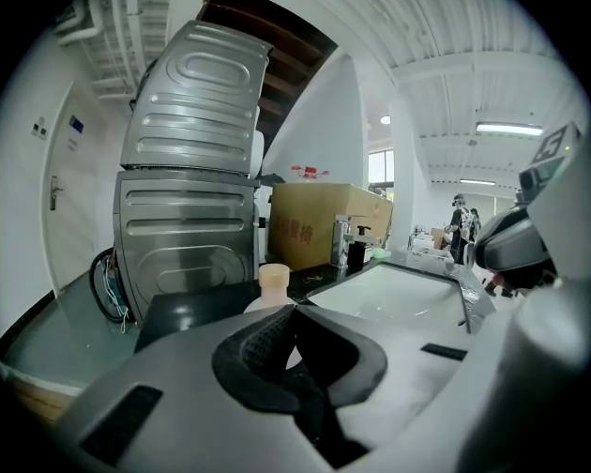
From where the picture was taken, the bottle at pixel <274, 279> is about 12.4 cm away.
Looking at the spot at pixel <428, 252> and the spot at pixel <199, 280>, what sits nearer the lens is the spot at pixel <199, 280>.
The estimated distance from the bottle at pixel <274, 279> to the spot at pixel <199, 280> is 48.9 cm.
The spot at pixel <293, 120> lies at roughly 150.4 cm from the camera.
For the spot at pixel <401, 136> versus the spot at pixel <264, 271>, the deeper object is the spot at pixel <401, 136>.
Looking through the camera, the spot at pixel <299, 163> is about 148.2 cm away.
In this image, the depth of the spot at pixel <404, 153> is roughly 129.0 cm.
